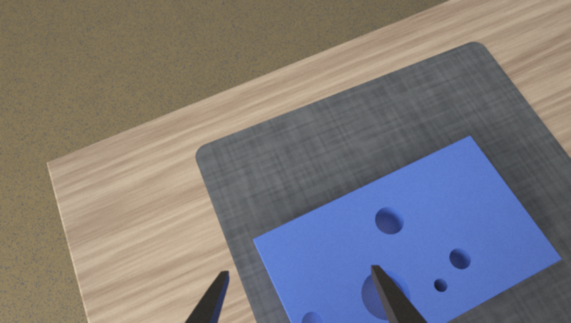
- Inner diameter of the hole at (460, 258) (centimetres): 1.7
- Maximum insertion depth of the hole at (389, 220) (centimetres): 2.1
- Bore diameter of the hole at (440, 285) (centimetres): 1.1
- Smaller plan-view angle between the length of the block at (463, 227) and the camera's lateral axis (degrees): 26
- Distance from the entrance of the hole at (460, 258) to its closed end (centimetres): 2.0
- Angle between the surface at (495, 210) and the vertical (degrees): 90
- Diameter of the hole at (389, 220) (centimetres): 2.4
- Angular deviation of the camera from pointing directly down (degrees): 24
